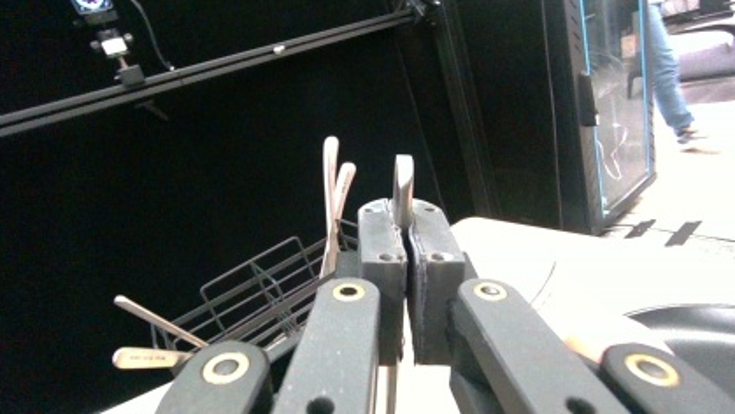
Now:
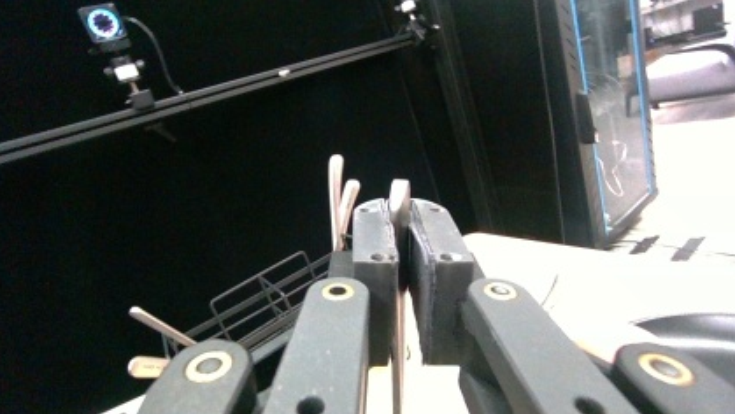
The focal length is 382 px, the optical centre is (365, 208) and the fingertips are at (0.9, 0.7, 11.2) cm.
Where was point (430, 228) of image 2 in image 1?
[424, 228]
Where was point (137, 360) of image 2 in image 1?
[122, 351]
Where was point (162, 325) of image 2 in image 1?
[149, 314]
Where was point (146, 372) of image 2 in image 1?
[132, 363]
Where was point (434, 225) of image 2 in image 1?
[427, 225]
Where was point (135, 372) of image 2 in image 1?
[121, 364]
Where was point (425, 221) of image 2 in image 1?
[419, 221]
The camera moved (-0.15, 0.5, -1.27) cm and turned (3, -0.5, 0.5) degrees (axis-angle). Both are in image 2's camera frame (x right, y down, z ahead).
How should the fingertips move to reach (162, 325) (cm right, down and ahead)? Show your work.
Match in image 1: (149, 314)
Lens distortion: small
With the camera's turn undone = (149, 314) rotated by (-3, 0.5, -0.5) degrees = (151, 337)
Parallax in y = 337 − 325 = 12 px
Pixels from centre = 337 − 208 = 129 px
Depth = (focal length × move down − pixels from centre × move ahead) / parallax = (382 × 0.5 − 129 × (-1.27)) / 12 = (191 − (-163.83)) / 12 = 354.83 / 12 = 29.6 cm
Right of the camera ≈ -15.8 cm
Down from the camera ≈ 9.2 cm
Offset = (right, down, depth) − fingertips = (-15.8, 9.2, 29.6) − (0.9, 0.7, 11.2) = (-16.7, 8.5, 18.4) cm
Would the fingertips close on that exact spot? no
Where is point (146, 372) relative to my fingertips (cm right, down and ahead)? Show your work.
Match in image 1: (132, 363)
Lens distortion: small
With the camera's turn undone = (132, 363) rotated by (-3, 0.5, -0.5) degrees = (133, 388)
Parallax in y = 388 − 372 = 16 px
Pixels from centre = 388 − 208 = 180 px
Depth = (focal length × move down − pixels from centre × move ahead) / parallax = (382 × 0.5 − 180 × (-1.27)) / 16 = (191 − (-228.6)) / 16 = 419.6 / 16 = 26.2 cm
Right of the camera ≈ -15.1 cm
Down from the camera ≈ 11.4 cm
Offset = (right, down, depth) − fingertips = (-15.1, 11.4, 26.2) − (0.9, 0.7, 11.2) = (-16.0, 10.7, 15.0) cm
Would the fingertips close on that exact spot? no
